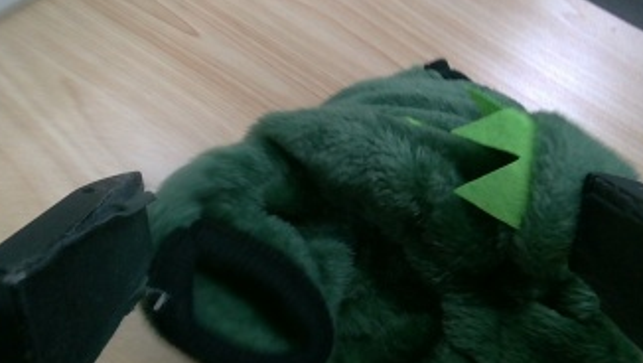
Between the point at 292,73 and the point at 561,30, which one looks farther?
the point at 561,30

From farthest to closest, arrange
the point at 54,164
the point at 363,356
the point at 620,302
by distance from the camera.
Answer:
the point at 54,164 → the point at 363,356 → the point at 620,302

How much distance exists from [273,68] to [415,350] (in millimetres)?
147

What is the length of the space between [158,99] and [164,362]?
10.6cm

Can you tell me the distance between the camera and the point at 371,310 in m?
0.101

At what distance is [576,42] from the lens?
24.7 cm

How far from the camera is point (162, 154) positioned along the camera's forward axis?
6.92 inches

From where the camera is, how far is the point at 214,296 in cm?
9.7

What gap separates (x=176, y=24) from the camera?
0.206 metres

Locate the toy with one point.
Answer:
(421, 251)

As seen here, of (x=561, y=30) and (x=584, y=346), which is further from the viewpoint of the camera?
(x=561, y=30)

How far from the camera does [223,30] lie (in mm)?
209

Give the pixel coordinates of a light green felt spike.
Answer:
(507,190)

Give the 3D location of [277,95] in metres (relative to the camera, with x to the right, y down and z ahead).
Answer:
(-0.020, -0.040, 0.197)

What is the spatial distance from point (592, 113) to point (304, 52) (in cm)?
15.5

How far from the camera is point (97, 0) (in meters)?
0.205

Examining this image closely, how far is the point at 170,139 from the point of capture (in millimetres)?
179

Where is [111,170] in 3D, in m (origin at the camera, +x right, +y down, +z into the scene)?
(-0.083, -0.004, 0.169)

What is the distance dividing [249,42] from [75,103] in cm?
8.2
